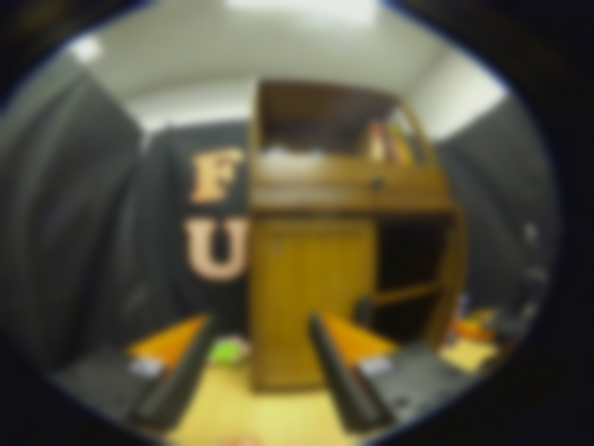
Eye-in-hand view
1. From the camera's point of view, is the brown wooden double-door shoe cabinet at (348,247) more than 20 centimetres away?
Yep
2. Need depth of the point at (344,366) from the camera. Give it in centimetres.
7.2
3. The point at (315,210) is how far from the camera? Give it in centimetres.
40.9
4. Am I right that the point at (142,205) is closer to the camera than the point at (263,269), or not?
Nope
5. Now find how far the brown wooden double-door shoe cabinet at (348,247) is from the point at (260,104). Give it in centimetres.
72.6
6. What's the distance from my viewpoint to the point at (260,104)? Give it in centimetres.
68.8
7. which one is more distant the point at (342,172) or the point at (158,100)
point at (158,100)
